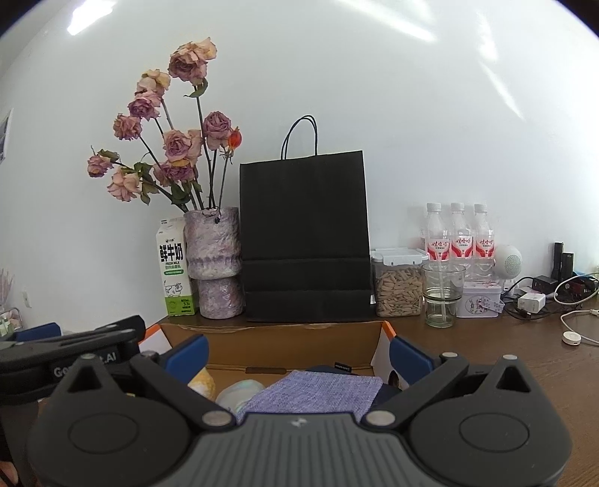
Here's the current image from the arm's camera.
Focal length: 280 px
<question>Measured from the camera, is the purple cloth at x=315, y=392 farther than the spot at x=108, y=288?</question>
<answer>nope</answer>
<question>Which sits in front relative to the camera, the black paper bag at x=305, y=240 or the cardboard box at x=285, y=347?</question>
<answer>The cardboard box is the nearer one.</answer>
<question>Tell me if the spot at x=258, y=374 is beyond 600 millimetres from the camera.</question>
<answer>nope</answer>
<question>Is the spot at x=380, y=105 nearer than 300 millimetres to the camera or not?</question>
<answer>nope</answer>
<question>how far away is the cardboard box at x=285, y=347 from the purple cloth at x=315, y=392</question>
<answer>About 134 millimetres, straight-line.</answer>
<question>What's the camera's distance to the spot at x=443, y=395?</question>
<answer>The camera is 68 millimetres from the spot at x=443, y=395.</answer>
